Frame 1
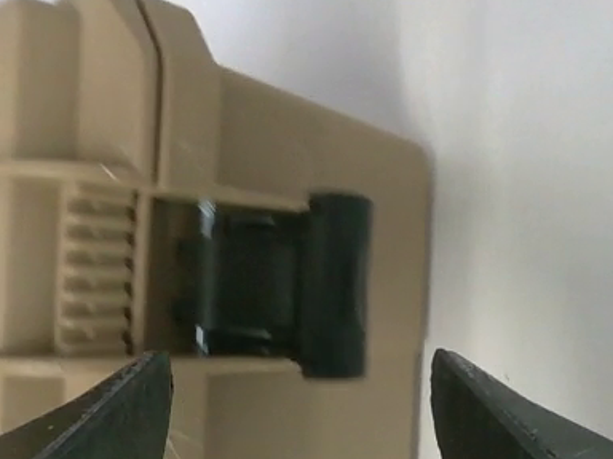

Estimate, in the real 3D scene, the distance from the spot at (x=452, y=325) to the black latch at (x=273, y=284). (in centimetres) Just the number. 12.7
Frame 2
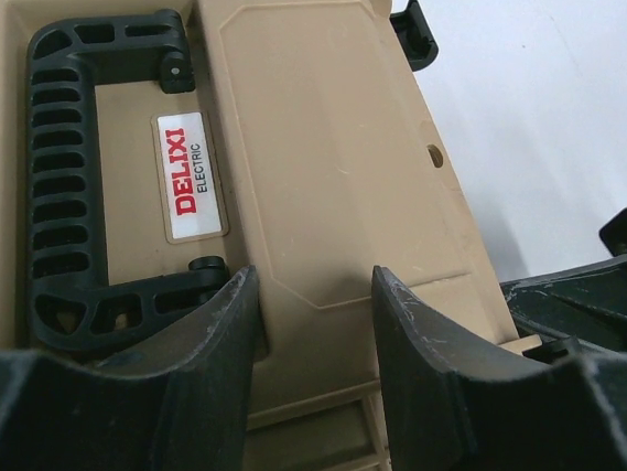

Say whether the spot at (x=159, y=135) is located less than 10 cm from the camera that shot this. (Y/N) N.
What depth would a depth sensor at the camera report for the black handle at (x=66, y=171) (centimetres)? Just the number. 15.4
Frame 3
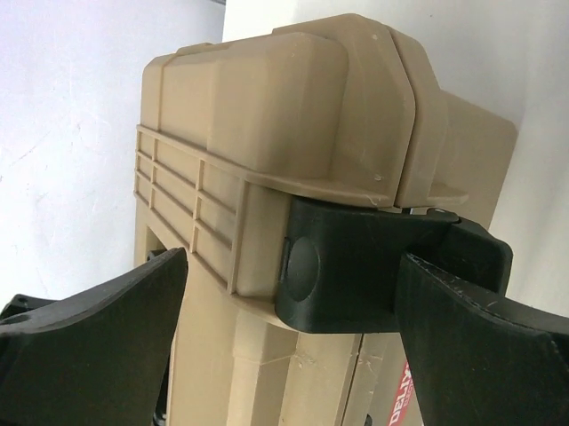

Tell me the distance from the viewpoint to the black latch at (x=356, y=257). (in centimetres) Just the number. 12.8
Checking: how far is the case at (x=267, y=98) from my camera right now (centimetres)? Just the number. 13.0
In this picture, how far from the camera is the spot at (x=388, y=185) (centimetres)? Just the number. 13.1
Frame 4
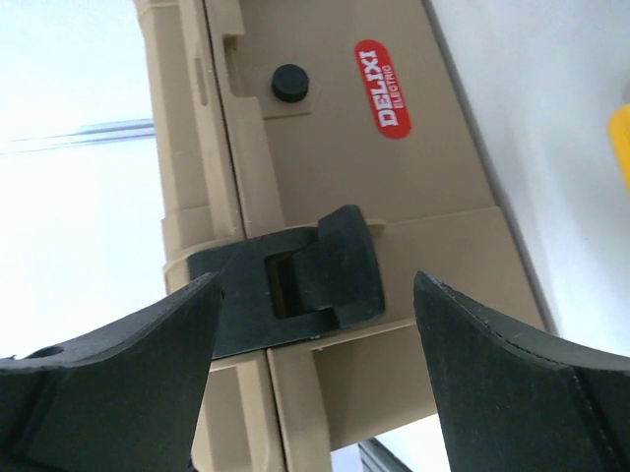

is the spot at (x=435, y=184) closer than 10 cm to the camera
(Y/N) N.
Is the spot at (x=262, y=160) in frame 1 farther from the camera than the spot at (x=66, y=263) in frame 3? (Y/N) N.
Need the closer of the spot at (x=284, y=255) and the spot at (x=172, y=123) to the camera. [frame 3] spot at (x=284, y=255)
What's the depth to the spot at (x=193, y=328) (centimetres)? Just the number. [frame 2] 9.6
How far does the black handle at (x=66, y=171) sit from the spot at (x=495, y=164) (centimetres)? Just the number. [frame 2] 39.6
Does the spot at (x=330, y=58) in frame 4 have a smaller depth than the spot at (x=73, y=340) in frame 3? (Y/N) N.
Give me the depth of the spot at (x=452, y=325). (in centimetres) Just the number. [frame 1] 30.7
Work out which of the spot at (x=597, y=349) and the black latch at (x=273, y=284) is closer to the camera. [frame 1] black latch at (x=273, y=284)
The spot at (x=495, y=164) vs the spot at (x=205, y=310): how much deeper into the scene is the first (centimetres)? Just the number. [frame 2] 32.8
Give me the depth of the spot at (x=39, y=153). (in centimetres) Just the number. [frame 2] 15.6
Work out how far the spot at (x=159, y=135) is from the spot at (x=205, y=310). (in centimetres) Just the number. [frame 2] 10.9
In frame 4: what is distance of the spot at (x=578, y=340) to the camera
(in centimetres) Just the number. 21.9
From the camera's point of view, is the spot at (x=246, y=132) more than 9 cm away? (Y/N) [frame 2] Y.
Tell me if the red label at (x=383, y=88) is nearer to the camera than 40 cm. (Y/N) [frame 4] Y.
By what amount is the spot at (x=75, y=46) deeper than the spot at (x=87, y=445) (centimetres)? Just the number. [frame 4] 51.7
